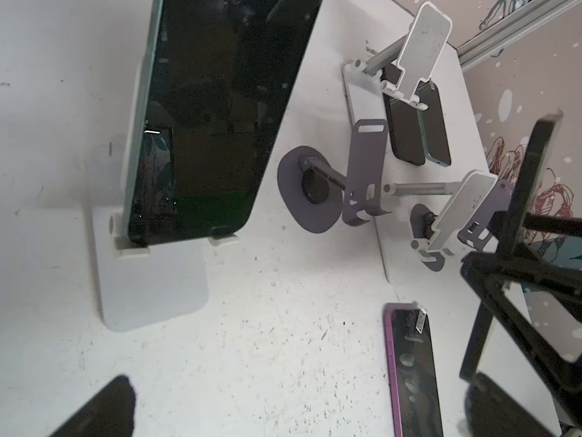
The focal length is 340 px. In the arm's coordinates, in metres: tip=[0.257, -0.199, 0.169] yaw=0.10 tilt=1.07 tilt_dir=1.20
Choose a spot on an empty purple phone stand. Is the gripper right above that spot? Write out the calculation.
Empty purple phone stand: pixel (364, 175)
Spot straight below the gripper: (126, 377)
Error right in the image ~ 0.143 m
Error up in the image ~ 0.141 m
Image right, in the arm's axes = (cos(yaw), sin(yaw)) = (cos(0.10), sin(0.10)) = (0.995, 0.100)
Image up, in the arm's axes = (-sin(yaw), cos(yaw)) = (-0.100, 0.995)
Move = error right * image right + error up * image up = 0.143 * (0.995, 0.100) + 0.141 * (-0.100, 0.995) = (0.128, 0.155) m
Goal = tip + move = (0.257, -0.199) + (0.128, 0.155) = (0.385, -0.044) m
Length of the move = sqrt(0.128**2 + 0.155**2) = 0.201 m
Lined up (within 0.02 m)? 0.201 >= 0.02, so no
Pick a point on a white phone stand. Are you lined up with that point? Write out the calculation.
White phone stand: pixel (150, 286)
Spot straight below the gripper: (126, 377)
Error right in the image ~ 0.003 m
Error up in the image ~ 0.048 m
Image right, in the arm's axes = (cos(yaw), sin(yaw)) = (cos(0.10), sin(0.10)) = (0.995, 0.100)
Image up, in the arm's axes = (-sin(yaw), cos(yaw)) = (-0.100, 0.995)
Move = error right * image right + error up * image up = 0.003 * (0.995, 0.100) + 0.048 * (-0.100, 0.995) = (-0.002, 0.048) m
Goal = tip + move = (0.257, -0.199) + (-0.002, 0.048) = (0.255, -0.151) m
Length of the move = sqrt((-0.002)**2 + 0.048**2) = 0.048 m
Lined up (within 0.02 m)? 0.048 >= 0.02, so no
